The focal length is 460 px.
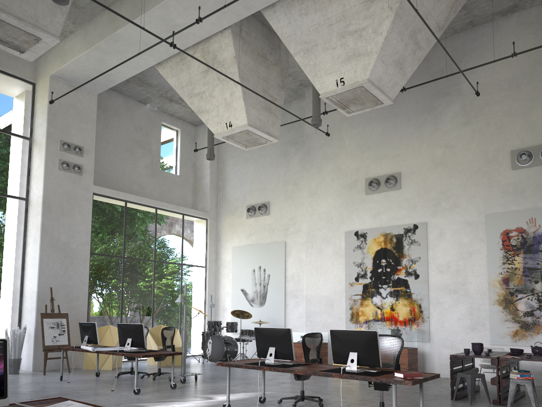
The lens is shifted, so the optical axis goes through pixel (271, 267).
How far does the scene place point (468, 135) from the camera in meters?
11.4

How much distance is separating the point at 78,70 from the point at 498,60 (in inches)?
399

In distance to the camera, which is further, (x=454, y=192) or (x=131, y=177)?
(x=131, y=177)

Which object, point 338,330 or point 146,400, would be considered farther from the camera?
point 146,400

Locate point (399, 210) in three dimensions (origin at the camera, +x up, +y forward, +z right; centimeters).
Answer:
(154, 1230, 341)

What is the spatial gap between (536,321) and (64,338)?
11.1 metres

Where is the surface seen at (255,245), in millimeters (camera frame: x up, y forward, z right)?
(790, 15878, -515)

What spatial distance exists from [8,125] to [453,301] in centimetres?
3004

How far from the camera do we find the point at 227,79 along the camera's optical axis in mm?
10781

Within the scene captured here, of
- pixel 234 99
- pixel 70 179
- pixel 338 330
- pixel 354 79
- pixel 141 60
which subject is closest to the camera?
pixel 338 330

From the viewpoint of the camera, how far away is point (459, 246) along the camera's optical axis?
1127cm

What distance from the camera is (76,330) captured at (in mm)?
12640

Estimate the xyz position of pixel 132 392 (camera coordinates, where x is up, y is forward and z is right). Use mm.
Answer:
(-2327, 8724, -2607)

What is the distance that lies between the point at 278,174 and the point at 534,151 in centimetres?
766

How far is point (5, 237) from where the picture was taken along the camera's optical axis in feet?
79.1

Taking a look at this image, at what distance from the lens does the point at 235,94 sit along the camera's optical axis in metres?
10.7

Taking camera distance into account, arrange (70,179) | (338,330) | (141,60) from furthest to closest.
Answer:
1. (70,179)
2. (141,60)
3. (338,330)

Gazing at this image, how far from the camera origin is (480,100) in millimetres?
11240

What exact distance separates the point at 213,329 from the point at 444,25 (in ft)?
32.0

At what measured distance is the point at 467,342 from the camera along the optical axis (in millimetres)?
10967

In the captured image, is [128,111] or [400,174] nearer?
[400,174]

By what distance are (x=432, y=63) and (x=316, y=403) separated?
9.36 m

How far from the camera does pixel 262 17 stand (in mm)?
11152
